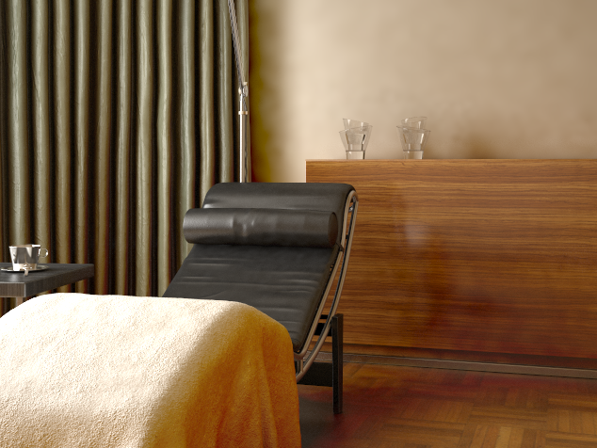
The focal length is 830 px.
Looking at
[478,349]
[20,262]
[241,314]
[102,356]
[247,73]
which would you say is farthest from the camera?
[247,73]

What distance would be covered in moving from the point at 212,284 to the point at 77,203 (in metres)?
1.08

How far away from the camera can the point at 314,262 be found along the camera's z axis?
2.93m

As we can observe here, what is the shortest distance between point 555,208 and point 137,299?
194 cm

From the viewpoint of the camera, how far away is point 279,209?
2999 mm

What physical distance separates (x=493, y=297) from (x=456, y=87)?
105 centimetres

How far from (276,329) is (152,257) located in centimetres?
174

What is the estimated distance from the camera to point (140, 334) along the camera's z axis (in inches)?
76.3

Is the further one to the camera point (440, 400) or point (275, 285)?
point (440, 400)

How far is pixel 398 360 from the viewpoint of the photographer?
3.64 metres

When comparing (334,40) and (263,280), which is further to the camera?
(334,40)

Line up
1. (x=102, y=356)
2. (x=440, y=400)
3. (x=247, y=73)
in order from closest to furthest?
(x=102, y=356) → (x=440, y=400) → (x=247, y=73)

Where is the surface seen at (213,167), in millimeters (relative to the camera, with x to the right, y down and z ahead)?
(-403, -270, 3935)

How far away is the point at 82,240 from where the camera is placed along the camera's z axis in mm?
3710

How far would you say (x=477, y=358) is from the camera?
355cm

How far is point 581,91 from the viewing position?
375 cm

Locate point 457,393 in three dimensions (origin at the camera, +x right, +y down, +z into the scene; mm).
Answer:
(602, 643, 3175)

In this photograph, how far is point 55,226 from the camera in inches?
144

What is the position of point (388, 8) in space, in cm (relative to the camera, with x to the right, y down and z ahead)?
(44, -105, 399)

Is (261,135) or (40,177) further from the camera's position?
(261,135)

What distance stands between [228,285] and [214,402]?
3.42ft

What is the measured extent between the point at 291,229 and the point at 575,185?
1.24 metres

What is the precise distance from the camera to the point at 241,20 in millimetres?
3984
